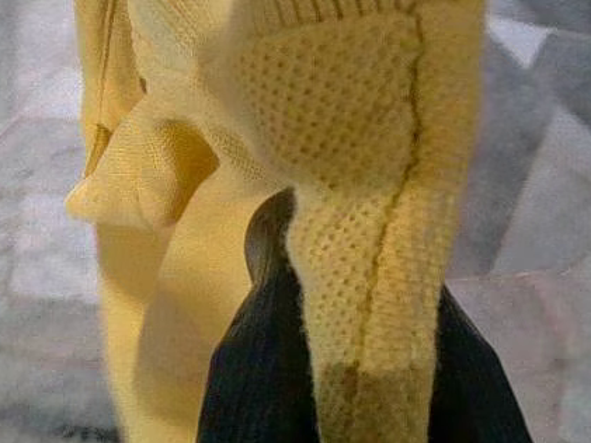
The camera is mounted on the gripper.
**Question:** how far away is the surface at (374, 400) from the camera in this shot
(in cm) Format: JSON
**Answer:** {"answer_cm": 5.7}

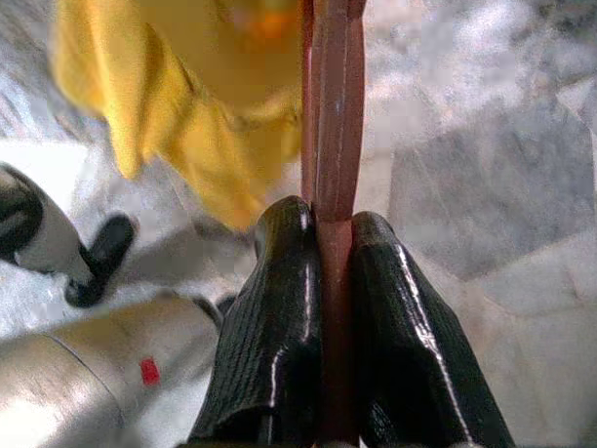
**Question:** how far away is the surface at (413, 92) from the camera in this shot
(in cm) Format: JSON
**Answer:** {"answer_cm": 85.3}

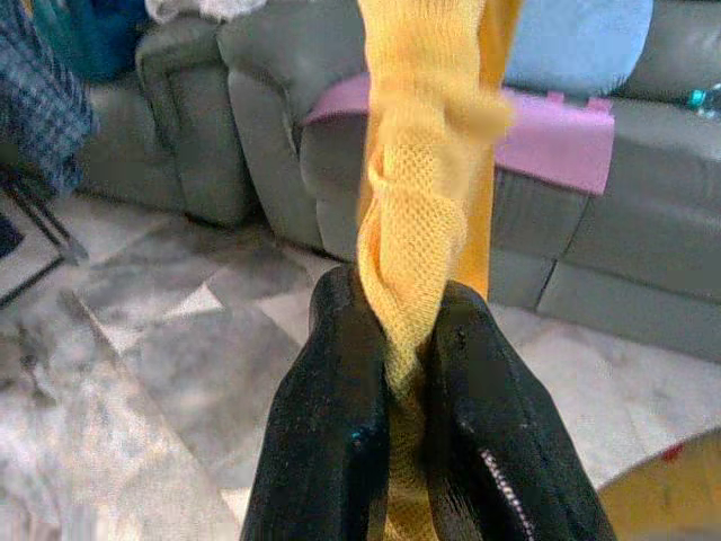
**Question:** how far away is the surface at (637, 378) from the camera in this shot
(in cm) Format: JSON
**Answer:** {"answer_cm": 94.4}

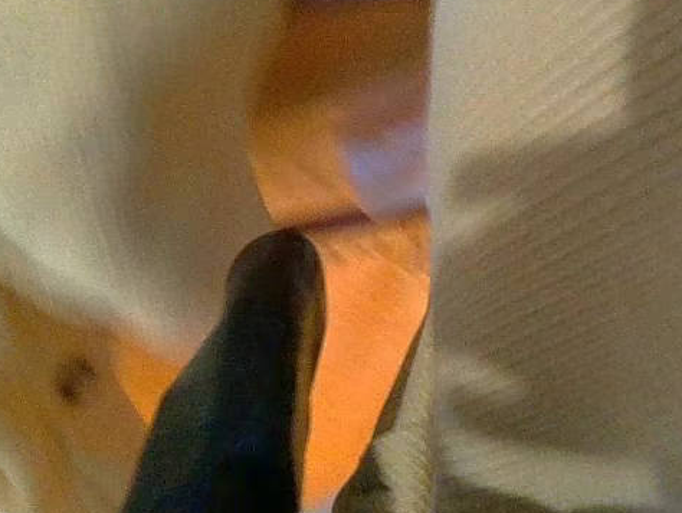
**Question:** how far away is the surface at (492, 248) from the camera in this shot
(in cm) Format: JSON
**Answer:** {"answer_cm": 6.4}

